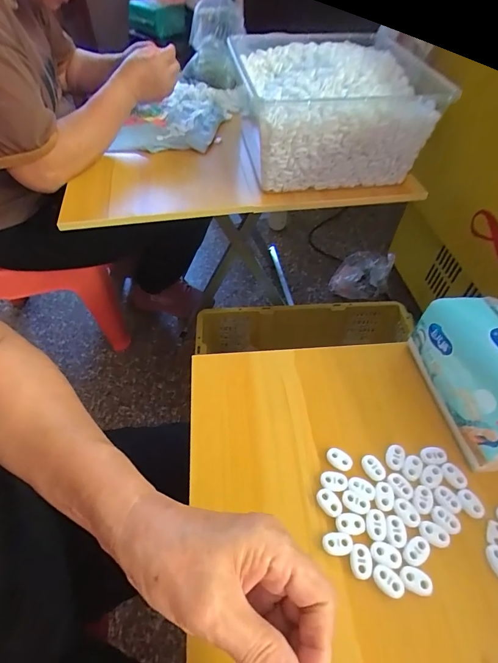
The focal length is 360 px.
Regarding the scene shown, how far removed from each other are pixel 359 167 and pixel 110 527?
57.9cm

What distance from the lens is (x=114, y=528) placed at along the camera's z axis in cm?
20.4

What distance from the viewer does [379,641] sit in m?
0.243

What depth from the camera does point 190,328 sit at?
103.3 centimetres

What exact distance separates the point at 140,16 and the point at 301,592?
229.6cm

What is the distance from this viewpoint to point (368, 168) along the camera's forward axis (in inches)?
22.42

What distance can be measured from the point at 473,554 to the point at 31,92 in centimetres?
75.5

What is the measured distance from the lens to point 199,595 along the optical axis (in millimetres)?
176

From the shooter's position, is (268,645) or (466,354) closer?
(268,645)

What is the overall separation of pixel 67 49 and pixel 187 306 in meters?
0.654

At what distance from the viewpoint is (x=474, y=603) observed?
256 mm

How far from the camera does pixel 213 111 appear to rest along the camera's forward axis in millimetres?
780

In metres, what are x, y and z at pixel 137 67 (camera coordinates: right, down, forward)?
(-0.204, -0.481, 0.654)

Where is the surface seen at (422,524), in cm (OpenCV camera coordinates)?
(13.8, 15.4, 28.4)

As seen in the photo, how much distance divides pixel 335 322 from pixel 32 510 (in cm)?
66.1

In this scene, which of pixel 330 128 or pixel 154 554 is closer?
pixel 154 554

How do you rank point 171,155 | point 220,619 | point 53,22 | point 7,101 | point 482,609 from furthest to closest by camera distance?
1. point 53,22
2. point 171,155
3. point 7,101
4. point 482,609
5. point 220,619

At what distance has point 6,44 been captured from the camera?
48.8cm

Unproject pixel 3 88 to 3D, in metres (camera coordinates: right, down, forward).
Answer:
(-0.330, -0.328, 0.484)

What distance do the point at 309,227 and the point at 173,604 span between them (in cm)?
131.9

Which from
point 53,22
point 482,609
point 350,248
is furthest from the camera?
point 350,248

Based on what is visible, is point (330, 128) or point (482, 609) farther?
point (330, 128)

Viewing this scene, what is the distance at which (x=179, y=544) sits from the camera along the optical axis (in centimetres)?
19.1
